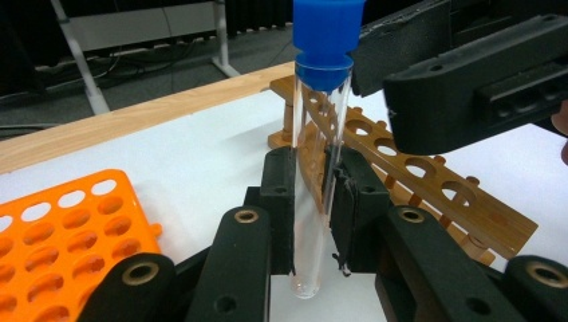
Which of the spot at pixel (172, 157) and the spot at pixel (44, 106) is the camera farther from?
The spot at pixel (44, 106) is further away.
The spot at pixel (553, 157) or the blue cap at (324, 67), which one's closer?
That would be the blue cap at (324, 67).
I want to know how far the spot at pixel (35, 42) is from the camera. Roughly is fine.
It's roughly 1648 mm from the lens.
